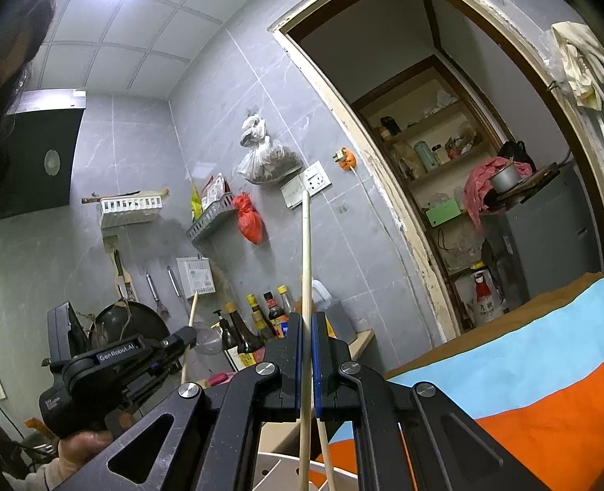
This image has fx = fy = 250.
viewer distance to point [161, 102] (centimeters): 116
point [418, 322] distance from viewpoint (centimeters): 65
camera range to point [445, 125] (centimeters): 158
